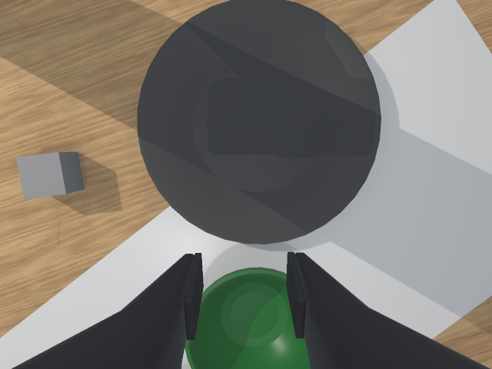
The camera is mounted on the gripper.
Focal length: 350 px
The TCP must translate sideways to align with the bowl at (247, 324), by 0.003 metres to the right.
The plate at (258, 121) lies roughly 0.203 metres from the fingertips.
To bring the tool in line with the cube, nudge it left.
